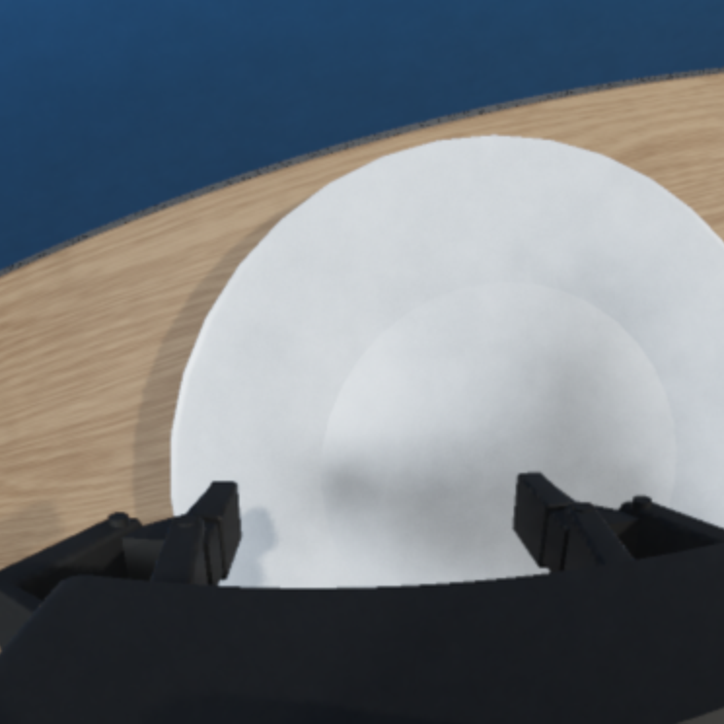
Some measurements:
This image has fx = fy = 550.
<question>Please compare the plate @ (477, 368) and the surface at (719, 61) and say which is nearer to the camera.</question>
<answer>The plate @ (477, 368).</answer>
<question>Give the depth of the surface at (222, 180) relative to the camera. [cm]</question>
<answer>100.1 cm.</answer>
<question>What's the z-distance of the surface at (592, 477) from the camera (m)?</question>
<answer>0.215 m.</answer>
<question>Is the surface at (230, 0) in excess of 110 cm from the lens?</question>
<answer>No.</answer>
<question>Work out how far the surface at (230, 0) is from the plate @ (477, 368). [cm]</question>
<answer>54.9 cm.</answer>
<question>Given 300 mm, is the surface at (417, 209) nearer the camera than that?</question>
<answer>Yes.</answer>
